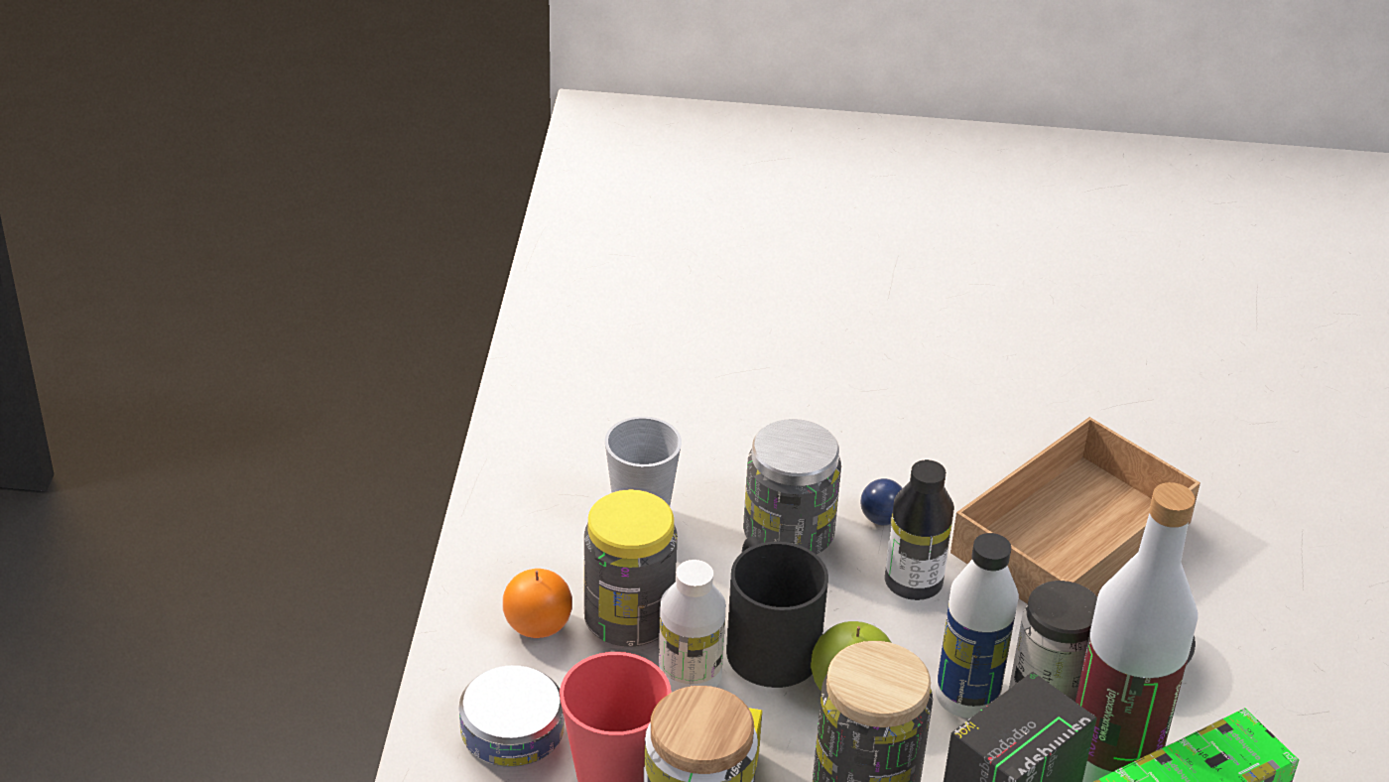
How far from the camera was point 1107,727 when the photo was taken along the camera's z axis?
1682 mm

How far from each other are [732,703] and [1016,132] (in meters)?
1.079

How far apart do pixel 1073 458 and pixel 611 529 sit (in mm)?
500

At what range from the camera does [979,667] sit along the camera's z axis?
1.761 m

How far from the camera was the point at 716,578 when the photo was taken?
1919 mm

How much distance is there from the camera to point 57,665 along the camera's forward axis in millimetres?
2748

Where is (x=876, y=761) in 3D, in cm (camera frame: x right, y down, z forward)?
(13.7, 27.8, 162.6)

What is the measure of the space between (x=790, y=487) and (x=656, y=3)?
0.787 m

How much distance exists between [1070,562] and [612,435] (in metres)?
0.426

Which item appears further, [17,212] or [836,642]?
[17,212]

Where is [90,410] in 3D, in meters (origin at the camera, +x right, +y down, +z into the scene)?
(-0.874, 0.028, 3.133)

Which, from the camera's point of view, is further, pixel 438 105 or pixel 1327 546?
pixel 438 105

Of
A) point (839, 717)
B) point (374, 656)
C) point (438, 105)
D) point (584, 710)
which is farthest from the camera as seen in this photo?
point (438, 105)

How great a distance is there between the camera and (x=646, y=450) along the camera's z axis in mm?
1956

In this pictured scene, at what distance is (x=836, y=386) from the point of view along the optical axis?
213.1 cm

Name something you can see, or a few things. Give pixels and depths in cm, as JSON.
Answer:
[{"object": "jar", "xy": [700, 738], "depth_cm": 159.8}, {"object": "mug", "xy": [770, 631], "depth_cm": 177.8}]

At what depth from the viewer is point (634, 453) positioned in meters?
1.956

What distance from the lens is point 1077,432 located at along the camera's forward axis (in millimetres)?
2021
